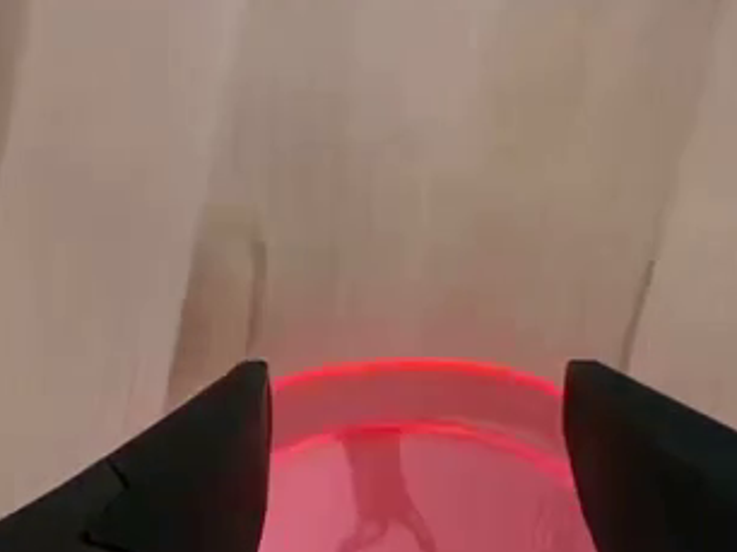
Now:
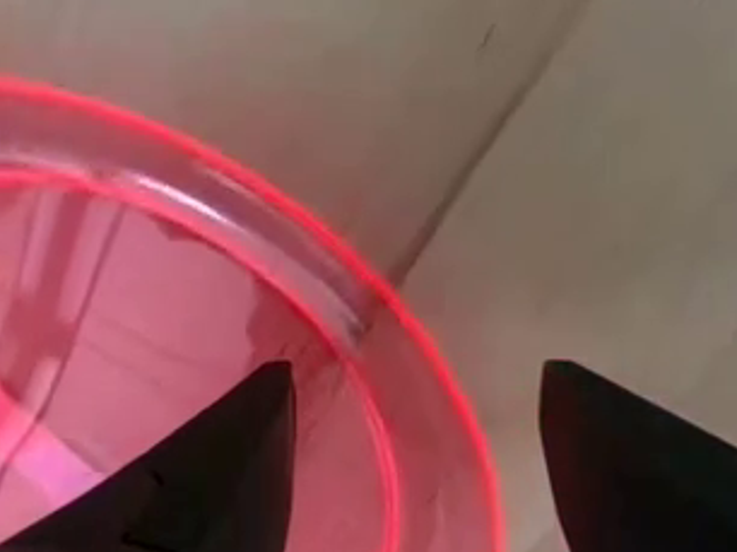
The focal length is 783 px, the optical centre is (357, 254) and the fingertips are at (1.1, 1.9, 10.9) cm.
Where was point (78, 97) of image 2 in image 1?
[350, 364]
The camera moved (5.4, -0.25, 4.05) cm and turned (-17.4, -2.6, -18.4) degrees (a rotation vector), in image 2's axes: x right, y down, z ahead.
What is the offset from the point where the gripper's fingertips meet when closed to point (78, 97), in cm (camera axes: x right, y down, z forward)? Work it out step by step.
In image 1: (350, 364)
Lens distortion: small
Without the rotation = (350, 364) rotated by (17.4, 2.6, 18.4) degrees = (389, 126)
Parallax in x = 389 - 78 = 311 px
Pixels from centre = 389 - 357 = 32 px
Depth = (focal length * move right - pixels from centre * move ahead) / parallax = (783 * 5.4 - 32 * 4.05) / 311 = (4228.2 - 129.6) / 311 = 4098.6 / 311 = 13.2 cm
Right of the camera = (x - centre x) * depth / focal length = (78 - 357) * 13.2 / 783 = -4.7 cm
Down from the camera = (y - centre y) * depth / focal length = (97 - 254) * 13.2 / 783 = -2.6 cm
Offset = (right, down, depth) - fingertips = (-4.7, -2.6, 13.2) - (1.1, 1.9, 10.9) = (-5.8, -4.5, 2.3) cm
If I closed now, would that point be between the fingertips? no
